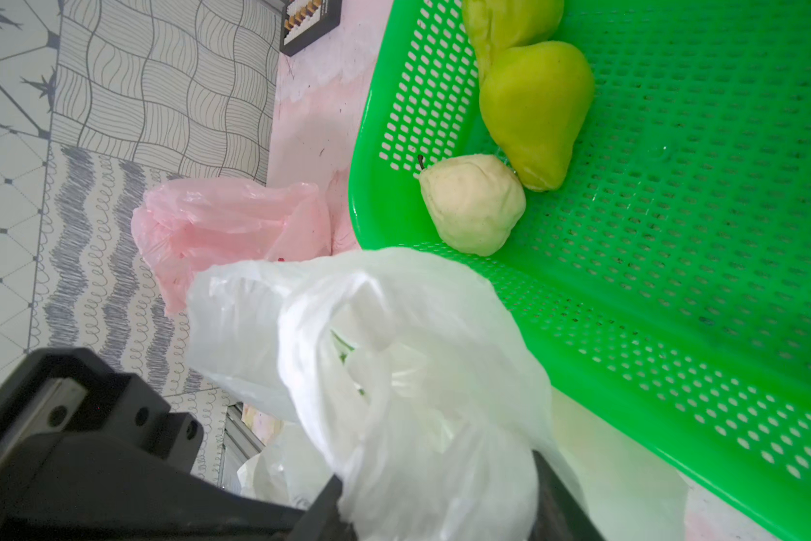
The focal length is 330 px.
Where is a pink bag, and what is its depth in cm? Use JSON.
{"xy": [217, 221], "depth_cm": 34.6}
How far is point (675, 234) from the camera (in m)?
0.21
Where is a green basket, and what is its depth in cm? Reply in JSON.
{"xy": [700, 282], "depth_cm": 19.7}
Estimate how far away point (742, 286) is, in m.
0.18
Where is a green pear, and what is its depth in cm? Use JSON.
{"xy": [537, 87], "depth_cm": 20.0}
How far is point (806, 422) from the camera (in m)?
0.15
